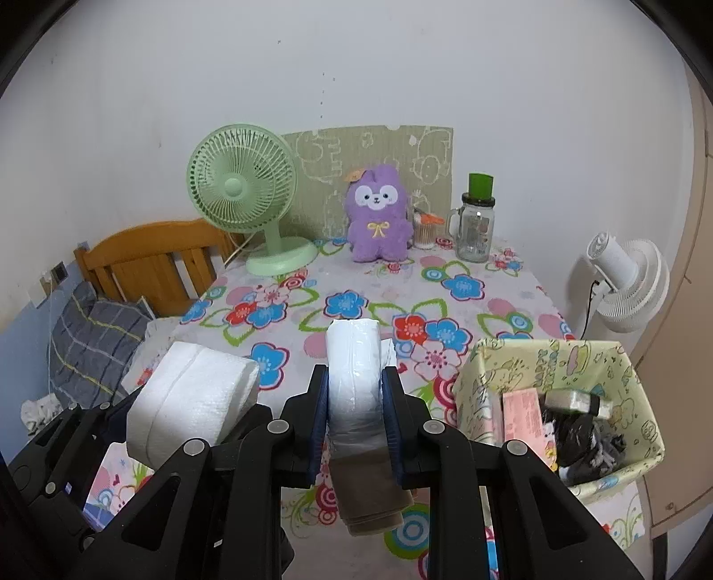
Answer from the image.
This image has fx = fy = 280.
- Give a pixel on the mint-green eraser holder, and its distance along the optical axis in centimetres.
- There isn't a mint-green eraser holder in this view.
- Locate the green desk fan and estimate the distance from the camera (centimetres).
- [243, 192], 42.4 cm
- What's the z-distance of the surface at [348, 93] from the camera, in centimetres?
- Somewhere near 48.6 cm.
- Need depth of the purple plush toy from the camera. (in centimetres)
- Depth: 54.5 cm.
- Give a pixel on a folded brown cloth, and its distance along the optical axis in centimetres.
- [370, 495], 9.2 cm
